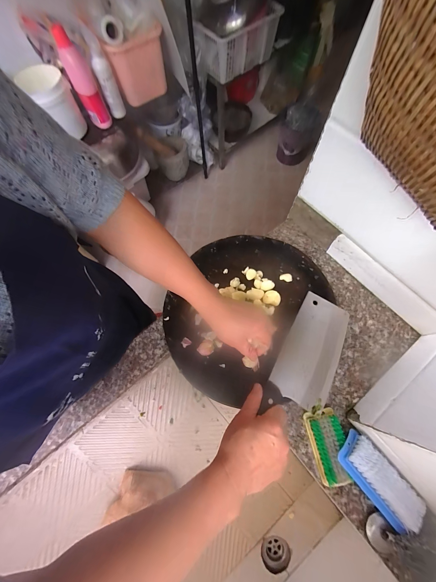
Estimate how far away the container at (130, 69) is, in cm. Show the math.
Opposite edges: (131, 37), (155, 99)
Actual size ≈ 24.9 cm
Size in the image = √((155 − 131)² + (99 − 37)²) = 66 px
Focal length ≈ 230 px
Depth = focal length × actual size ÷ size in the image = 230 × 24.9 ÷ 66 = 86.8 cm
